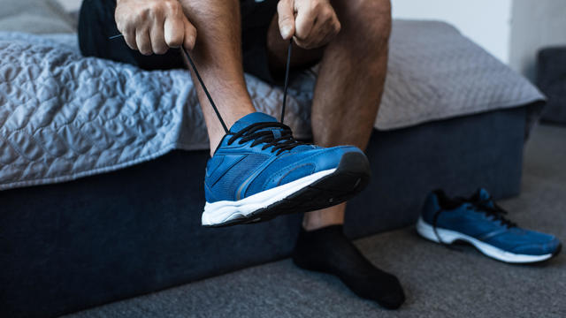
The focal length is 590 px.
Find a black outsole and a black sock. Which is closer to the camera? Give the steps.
Black outsole: pixel (317, 193), depth ≈ 81.1 cm
Black sock: pixel (347, 265), depth ≈ 111.0 cm
Depths: 81.1 < 111.0
Answer: black outsole
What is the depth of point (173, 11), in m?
0.89
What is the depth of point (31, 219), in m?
1.04
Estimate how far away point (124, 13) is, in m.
0.88
